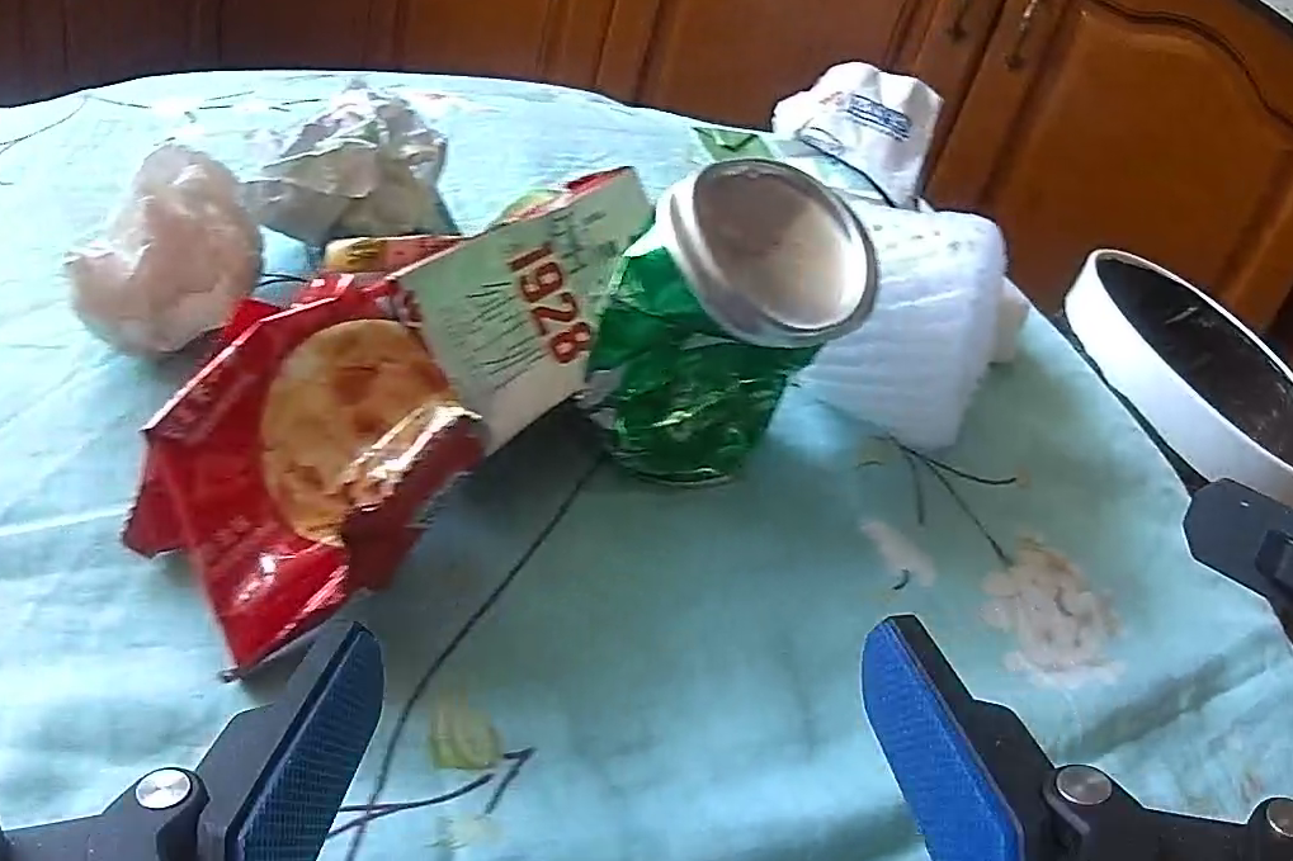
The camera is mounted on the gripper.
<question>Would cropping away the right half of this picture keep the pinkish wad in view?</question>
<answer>yes</answer>
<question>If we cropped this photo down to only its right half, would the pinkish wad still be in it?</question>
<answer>no</answer>
